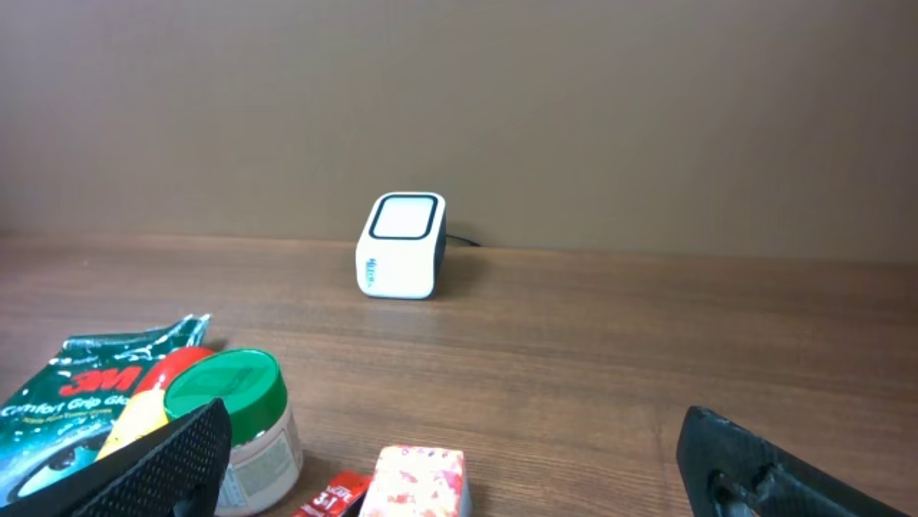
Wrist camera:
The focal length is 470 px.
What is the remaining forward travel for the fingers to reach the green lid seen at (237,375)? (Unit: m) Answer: 0.153 m
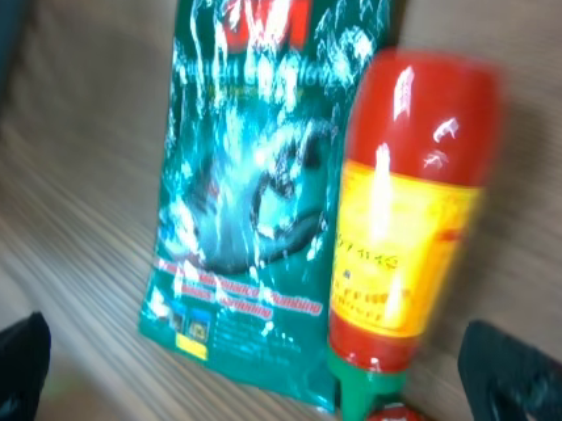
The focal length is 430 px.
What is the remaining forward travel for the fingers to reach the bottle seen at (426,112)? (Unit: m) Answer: 0.094 m
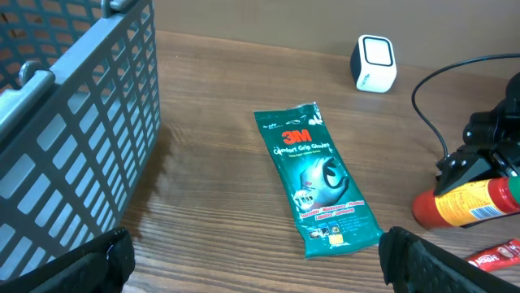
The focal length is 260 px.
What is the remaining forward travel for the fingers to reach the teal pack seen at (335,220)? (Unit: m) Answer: 0.237 m
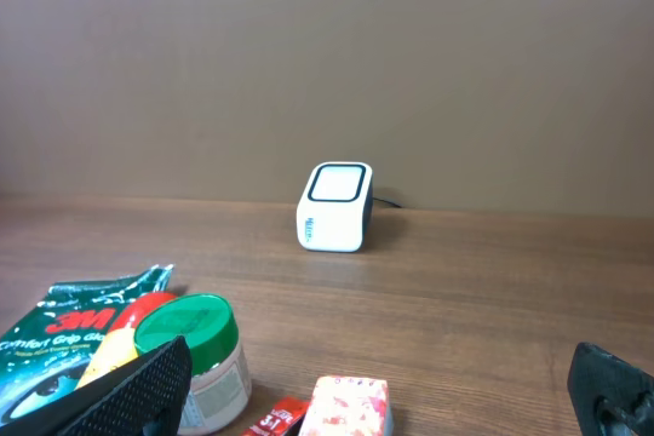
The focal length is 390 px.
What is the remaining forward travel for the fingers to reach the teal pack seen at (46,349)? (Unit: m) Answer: 0.197 m
